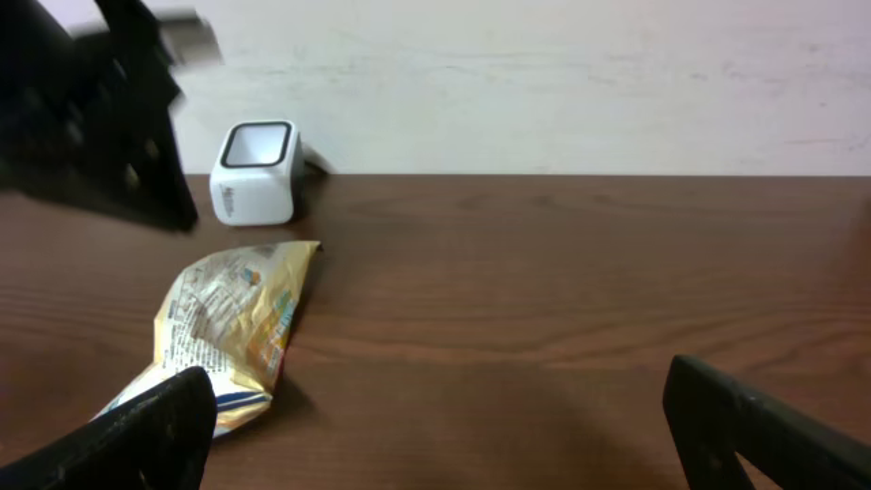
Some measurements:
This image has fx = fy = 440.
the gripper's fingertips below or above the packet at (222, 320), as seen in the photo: below
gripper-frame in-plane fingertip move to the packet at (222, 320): 145 mm left, 103 mm down
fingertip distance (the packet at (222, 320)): 253 mm
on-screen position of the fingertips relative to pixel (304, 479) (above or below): above
